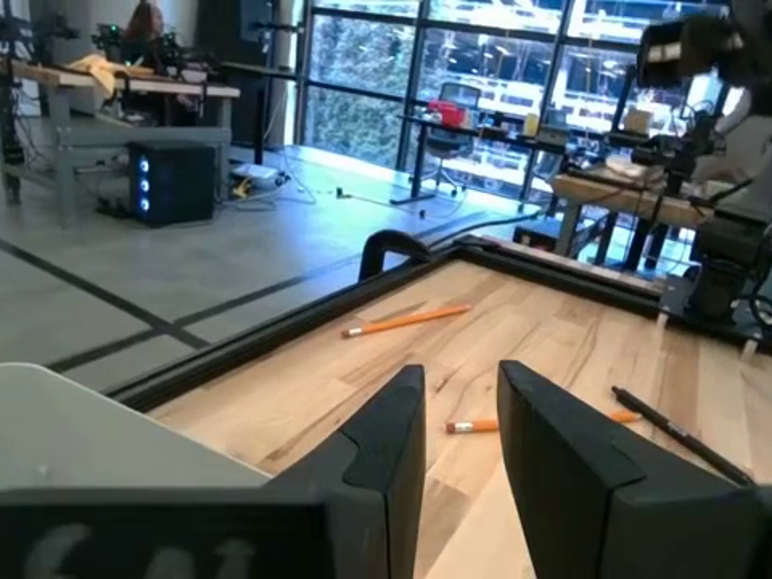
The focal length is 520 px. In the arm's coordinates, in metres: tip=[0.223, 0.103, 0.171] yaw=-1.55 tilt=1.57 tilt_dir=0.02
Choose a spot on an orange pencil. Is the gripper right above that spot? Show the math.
Orange pencil: pixel (370, 328)
Spot straight below the gripper: below the picture
Error right in the picture ≈ -0.023 m
Error up in the picture ≈ 0.403 m
Picture right, in the arm's axes = (cos(yaw), sin(yaw)) = (cos(-1.55), sin(-1.55)) = (0.021, -1.000)
Picture up, in the arm's axes = (-sin(yaw), cos(yaw)) = (1.000, 0.021)
Move = error right · picture right + error up · picture up = -0.023 · (0.021, -1.000) + 0.403 · (1.000, 0.021) = (0.403, 0.031) m
Goal = tip + move = (0.223, 0.103) + (0.403, 0.031) = (0.626, 0.134) m
Length of the move = √(0.403² + 0.031²) = 0.404 m
Lined up (within 0.02 m)? 0.404 ≥ 0.02, so no
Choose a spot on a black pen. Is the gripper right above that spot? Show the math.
Black pen: pixel (632, 402)
Spot straight below the gripper: below the picture
Error right in the picture ≈ 0.226 m
Error up in the picture ≈ 0.319 m
Picture right, in the arm's axes = (cos(yaw), sin(yaw)) = (cos(-1.55), sin(-1.55)) = (0.021, -1.000)
Picture up, in the arm's axes = (-sin(yaw), cos(yaw)) = (1.000, 0.021)
Move = error right · picture right + error up · picture up = 0.226 · (0.021, -1.000) + 0.319 · (1.000, 0.021) = (0.324, -0.219) m
Goal = tip + move = (0.223, 0.103) + (0.324, -0.219) = (0.547, -0.116) m
Length of the move = √(0.324² + (-0.219)²) = 0.391 m
Lined up (within 0.02 m)? 0.391 ≥ 0.02, so no
